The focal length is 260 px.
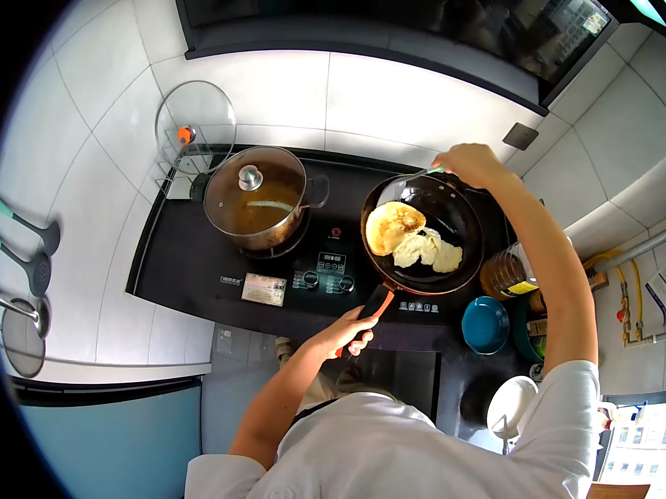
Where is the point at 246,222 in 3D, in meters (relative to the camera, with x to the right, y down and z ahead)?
(-0.225, -0.069, 0.629)

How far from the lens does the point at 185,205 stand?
0.836 m

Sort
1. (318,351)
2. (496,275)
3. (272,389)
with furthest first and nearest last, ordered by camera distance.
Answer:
(496,275) → (318,351) → (272,389)

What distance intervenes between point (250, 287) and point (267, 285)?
0.050 metres

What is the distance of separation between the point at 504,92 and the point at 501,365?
2.529 ft

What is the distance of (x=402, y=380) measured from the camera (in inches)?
40.41

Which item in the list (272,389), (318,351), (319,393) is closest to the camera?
(272,389)

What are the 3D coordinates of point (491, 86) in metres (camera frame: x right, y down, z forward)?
(0.327, -0.368, 0.396)

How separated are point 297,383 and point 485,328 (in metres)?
0.547

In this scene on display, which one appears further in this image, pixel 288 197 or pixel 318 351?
pixel 288 197

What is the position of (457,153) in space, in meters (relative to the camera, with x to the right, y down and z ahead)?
(0.201, -0.164, 0.367)

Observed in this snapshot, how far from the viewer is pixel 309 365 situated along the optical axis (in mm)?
396

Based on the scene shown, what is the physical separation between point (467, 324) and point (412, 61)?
685 millimetres

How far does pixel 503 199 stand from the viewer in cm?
29.8

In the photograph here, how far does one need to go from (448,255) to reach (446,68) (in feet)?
1.543

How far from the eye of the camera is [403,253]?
62.4 centimetres

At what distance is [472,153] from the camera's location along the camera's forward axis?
0.346 m

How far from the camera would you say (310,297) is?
690mm

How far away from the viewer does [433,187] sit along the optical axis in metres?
0.654

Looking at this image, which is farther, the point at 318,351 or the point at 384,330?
the point at 384,330

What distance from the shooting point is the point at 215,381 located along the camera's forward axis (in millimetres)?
1336

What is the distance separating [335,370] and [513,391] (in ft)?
3.832
